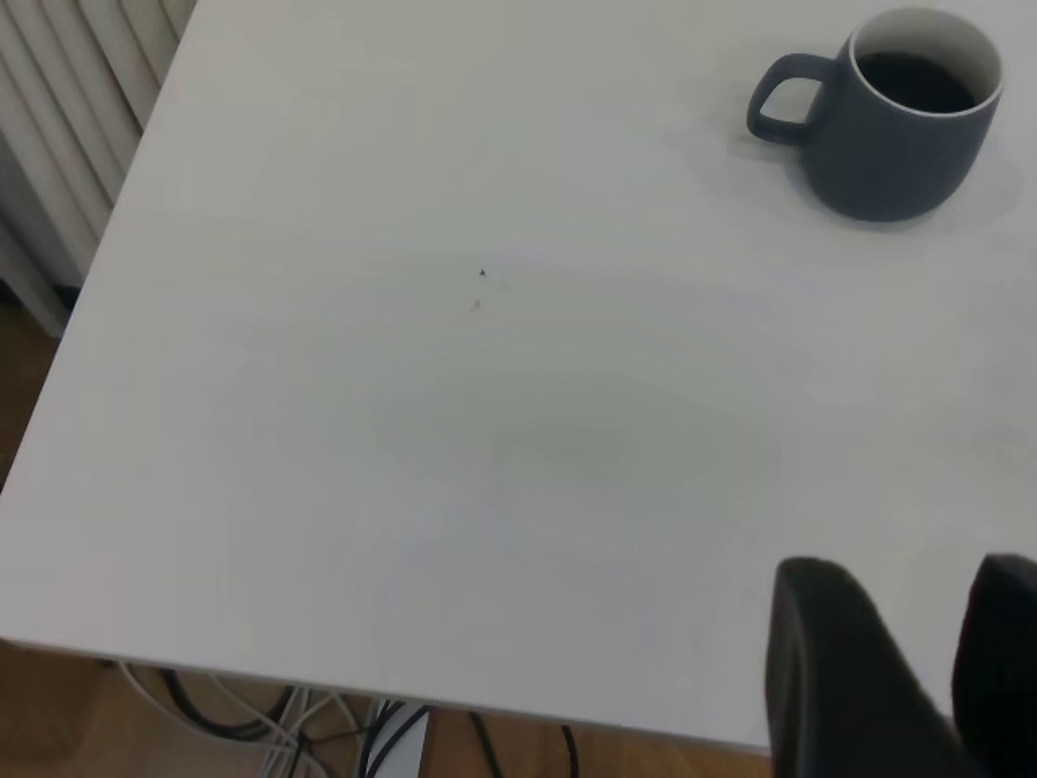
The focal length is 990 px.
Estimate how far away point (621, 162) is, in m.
0.600
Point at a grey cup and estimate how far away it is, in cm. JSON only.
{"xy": [900, 115], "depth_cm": 50.5}
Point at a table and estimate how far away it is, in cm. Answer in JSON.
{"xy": [407, 487], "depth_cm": 50.7}
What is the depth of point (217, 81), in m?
0.631
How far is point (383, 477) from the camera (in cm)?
50.9
